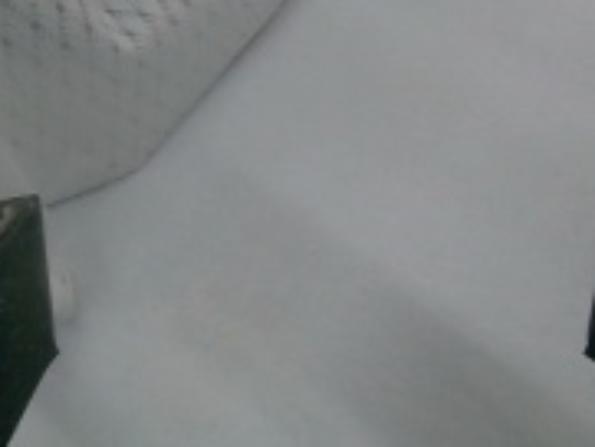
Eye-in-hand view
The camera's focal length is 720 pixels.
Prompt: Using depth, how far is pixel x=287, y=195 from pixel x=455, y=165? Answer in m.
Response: About 0.04 meters.

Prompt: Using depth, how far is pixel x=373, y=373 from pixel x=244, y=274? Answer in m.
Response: About 0.04 meters.

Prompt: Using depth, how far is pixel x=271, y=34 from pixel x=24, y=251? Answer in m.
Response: About 0.12 meters.

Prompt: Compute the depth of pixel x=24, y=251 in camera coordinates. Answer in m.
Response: Looks like 0.09 meters.

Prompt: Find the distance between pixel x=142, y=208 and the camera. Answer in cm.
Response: Looks like 17 centimeters.

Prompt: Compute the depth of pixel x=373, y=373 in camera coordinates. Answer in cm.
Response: I'd estimate 14 centimeters.

